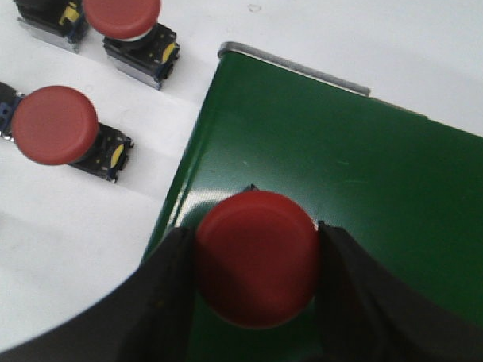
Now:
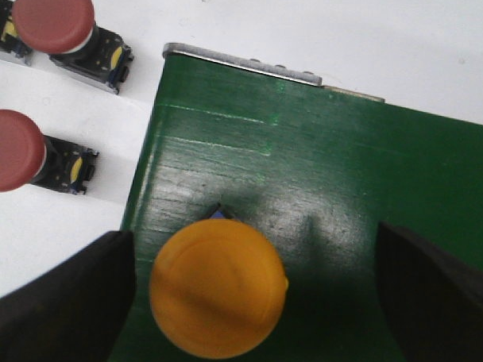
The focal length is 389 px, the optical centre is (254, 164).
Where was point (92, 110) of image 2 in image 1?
[133, 102]
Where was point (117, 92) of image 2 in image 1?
[159, 87]
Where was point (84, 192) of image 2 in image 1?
[115, 181]
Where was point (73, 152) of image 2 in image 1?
[117, 138]
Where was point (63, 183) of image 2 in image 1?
[103, 167]
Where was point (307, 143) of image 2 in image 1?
[351, 149]
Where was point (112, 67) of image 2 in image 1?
[163, 61]
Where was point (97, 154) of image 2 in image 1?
[132, 145]
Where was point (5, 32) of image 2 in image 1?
[65, 16]
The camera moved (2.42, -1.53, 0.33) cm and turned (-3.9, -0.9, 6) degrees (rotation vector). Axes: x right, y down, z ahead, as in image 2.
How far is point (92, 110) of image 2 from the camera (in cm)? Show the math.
In image 1: (133, 102)
Lens distortion: small
With the camera's turn undone = (133, 102) rotated by (3.9, 0.9, -6) degrees = (131, 88)
Parallax in x = 131 − 92 = 39 px
Pixels from centre = 131 − 254 = -123 px
Depth = (focal length × move right − pixels from centre × move ahead) / parallax = (389 × 2.42 − (-123) × 0.33) / 39 = (941.38 − (-40.59)) / 39 = 981.97 / 39 = 25.2 cm
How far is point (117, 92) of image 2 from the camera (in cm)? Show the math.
In image 1: (159, 87)
Lens distortion: small
With the camera's turn undone = (159, 87) rotated by (3.9, 0.9, -6) degrees = (155, 70)
Parallax in x = 155 − 117 = 38 px
Pixels from centre = 155 − 254 = -99 px
Depth = (focal length × move right − pixels from centre × move ahead) / parallax = (389 × 2.42 − (-99) × 0.33) / 38 = (941.38 − (-32.67)) / 38 = 974.05 / 38 = 25.6 cm
